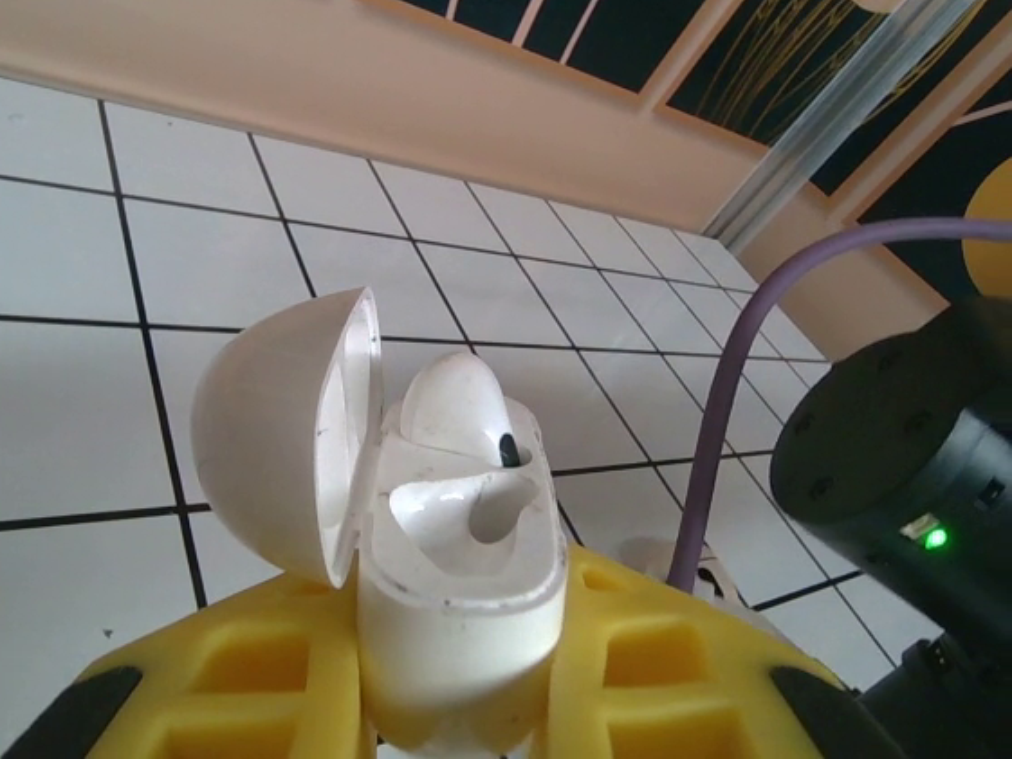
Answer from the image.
how wide the lid is (mm)? Tell me briefly. About 21 mm, judging by the image.
